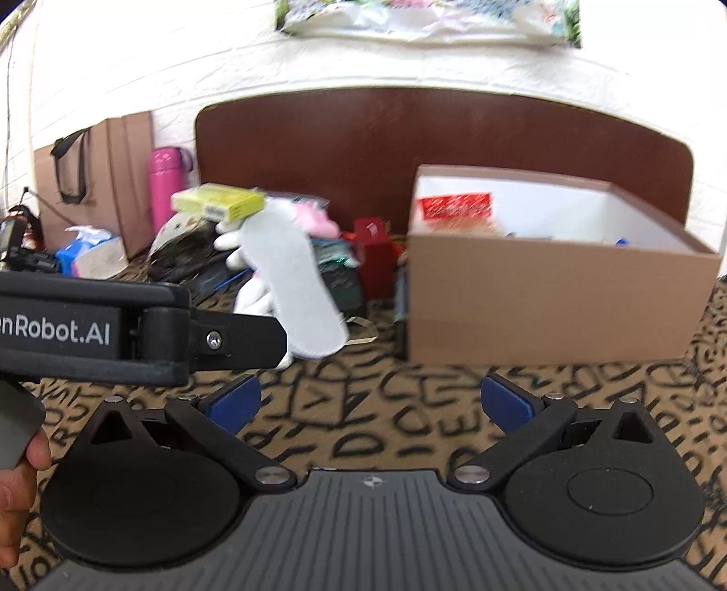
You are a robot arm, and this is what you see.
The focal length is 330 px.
Give me the range from the camera to point (135, 192).
Options: 0.49 meters | 0.32 meters

0.49 meters

In this photo, does point (595, 389) lie less than 0.1 meters from the point the shot was taken from?
Options: No | Yes

No

From this vantage point, how far off is point (133, 425)?
Options: 0.09 meters | 0.06 meters

0.06 meters

How far from point (270, 259) is point (508, 332)?
Options: 0.25 meters | 0.46 meters

0.25 meters

How far away does point (270, 259) sit from the point where this was shot?
Options: 0.55 meters | 0.35 meters

0.35 meters

